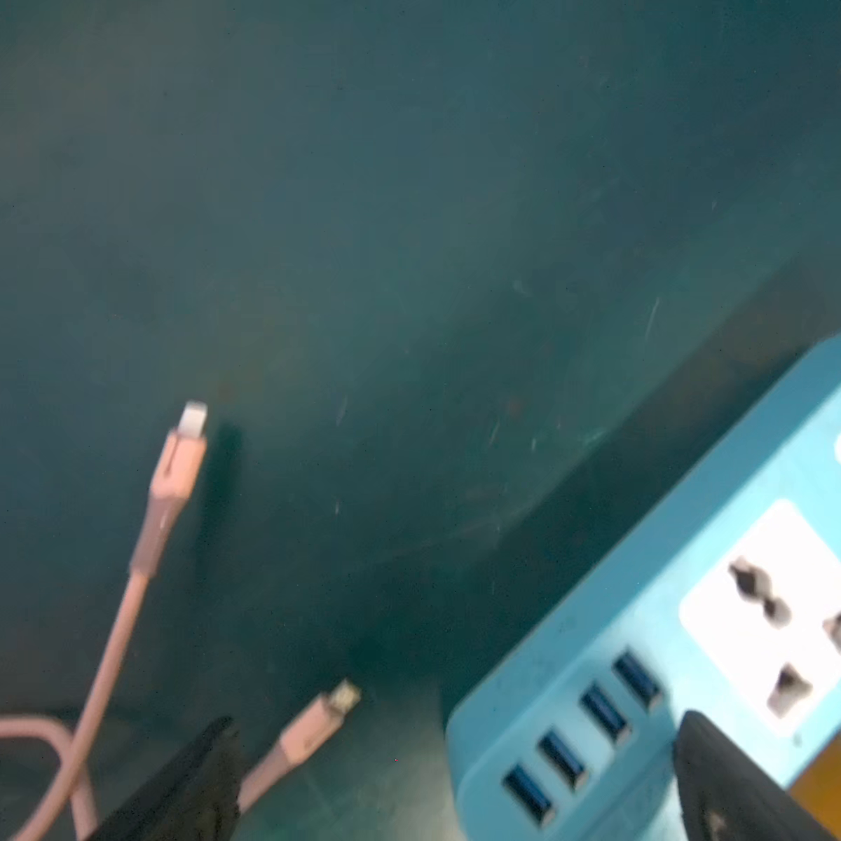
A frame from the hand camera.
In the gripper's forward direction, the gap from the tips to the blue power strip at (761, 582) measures 1.5 cm.
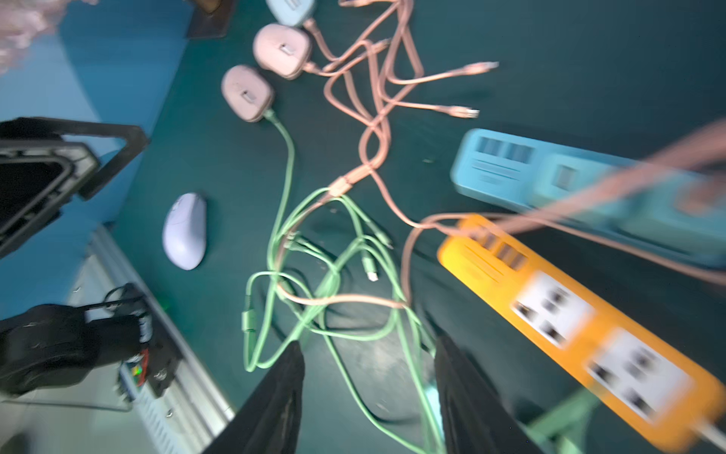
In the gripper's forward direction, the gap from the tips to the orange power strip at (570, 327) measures 5.9 cm.
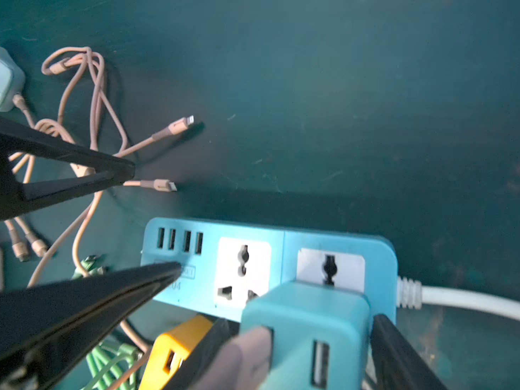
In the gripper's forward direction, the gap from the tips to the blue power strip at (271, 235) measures 4.4 cm.
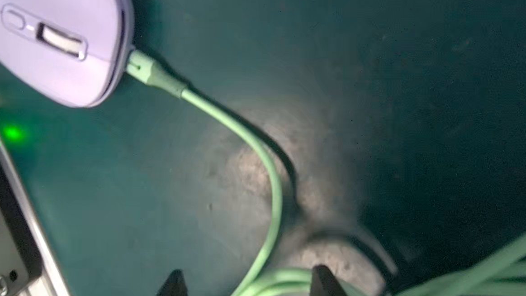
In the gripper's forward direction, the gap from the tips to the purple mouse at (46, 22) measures 6.6 cm.
